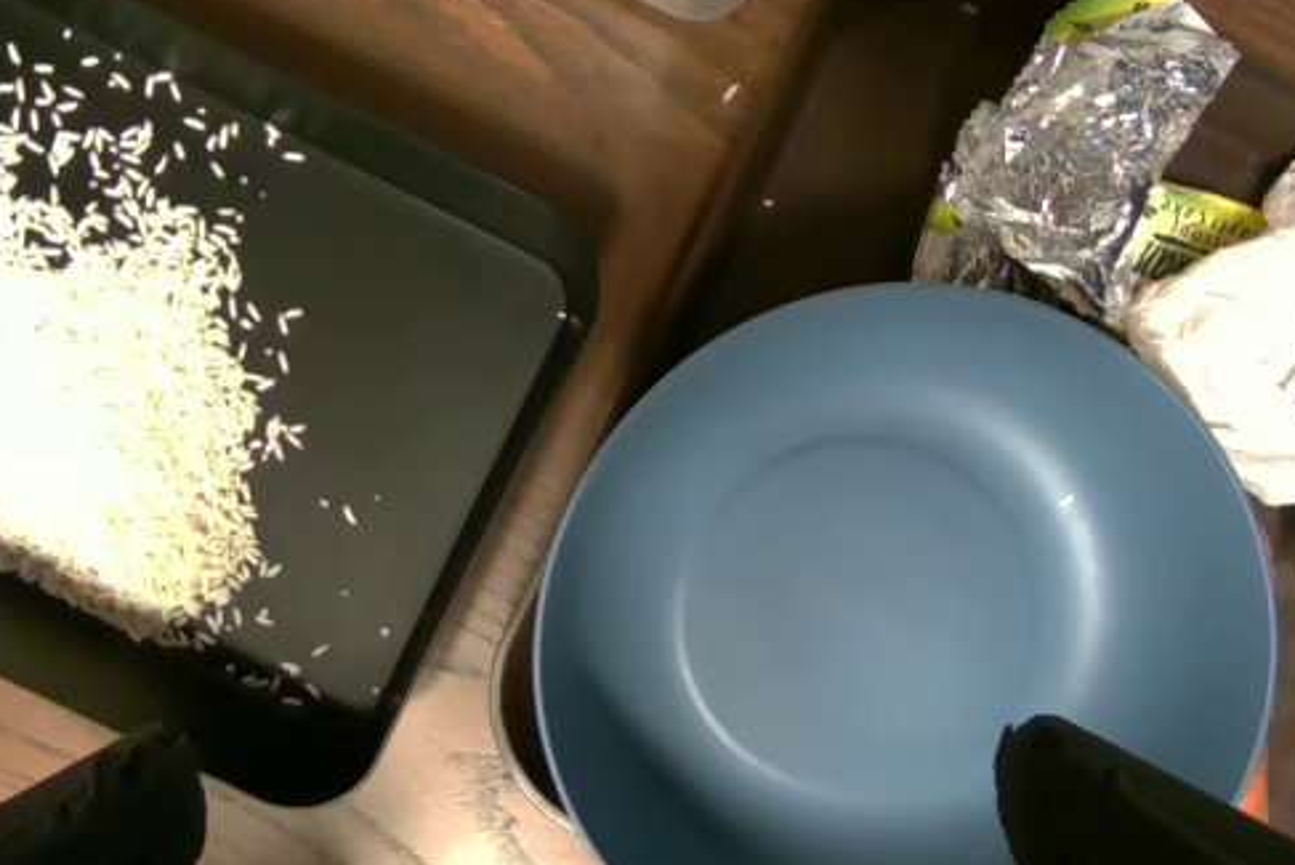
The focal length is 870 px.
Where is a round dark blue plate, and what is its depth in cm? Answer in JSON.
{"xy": [910, 544], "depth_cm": 27.7}
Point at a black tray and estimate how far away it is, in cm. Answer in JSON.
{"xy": [432, 264], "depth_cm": 27.1}
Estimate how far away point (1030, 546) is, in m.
0.275
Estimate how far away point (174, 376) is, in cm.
27.3
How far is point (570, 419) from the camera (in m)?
0.278
